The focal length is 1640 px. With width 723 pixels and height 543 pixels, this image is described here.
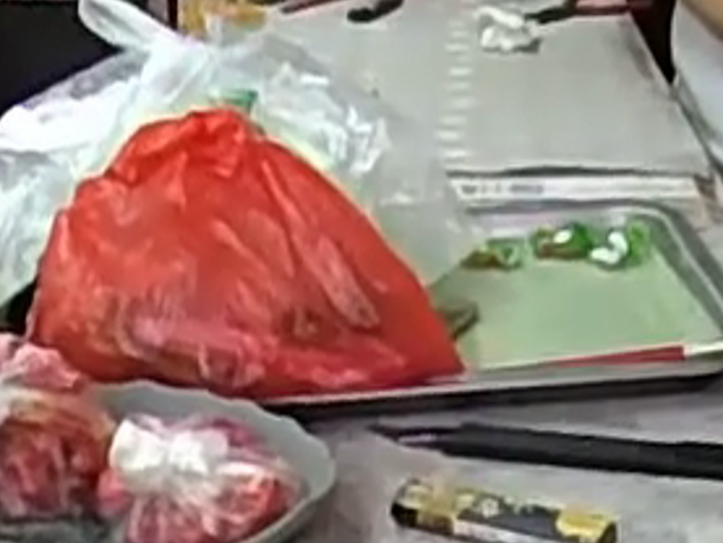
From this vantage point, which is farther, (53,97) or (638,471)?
(53,97)

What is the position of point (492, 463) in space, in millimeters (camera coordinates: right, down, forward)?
(49, 72, 615)

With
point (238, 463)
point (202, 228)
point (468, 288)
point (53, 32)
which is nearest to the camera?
point (238, 463)

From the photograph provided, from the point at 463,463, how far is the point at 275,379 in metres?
0.080

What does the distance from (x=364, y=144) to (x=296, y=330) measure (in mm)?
128

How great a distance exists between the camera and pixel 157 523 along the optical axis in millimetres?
559

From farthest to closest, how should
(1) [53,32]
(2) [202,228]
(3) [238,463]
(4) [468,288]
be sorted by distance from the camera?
(1) [53,32] → (4) [468,288] → (2) [202,228] → (3) [238,463]

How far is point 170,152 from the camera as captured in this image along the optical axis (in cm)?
62.9

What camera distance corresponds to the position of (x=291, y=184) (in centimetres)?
64.5

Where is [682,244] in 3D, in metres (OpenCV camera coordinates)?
(0.157, -0.013, 0.797)

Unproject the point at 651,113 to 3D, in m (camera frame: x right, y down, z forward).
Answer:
(0.193, -0.106, 1.085)

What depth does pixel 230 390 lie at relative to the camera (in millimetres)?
628

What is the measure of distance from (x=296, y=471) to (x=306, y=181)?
0.425 ft

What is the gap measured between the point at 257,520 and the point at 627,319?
263 millimetres

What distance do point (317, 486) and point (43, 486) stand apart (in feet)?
0.303

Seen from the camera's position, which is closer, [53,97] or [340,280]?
[340,280]

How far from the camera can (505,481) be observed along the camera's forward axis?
0.594 metres

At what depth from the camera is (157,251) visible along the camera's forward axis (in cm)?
64.4

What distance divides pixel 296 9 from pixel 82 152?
2.273 feet

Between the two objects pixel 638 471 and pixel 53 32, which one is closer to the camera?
pixel 638 471

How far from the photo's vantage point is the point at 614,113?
108.3 centimetres

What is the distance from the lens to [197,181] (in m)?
0.624

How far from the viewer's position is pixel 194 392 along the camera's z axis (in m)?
0.625
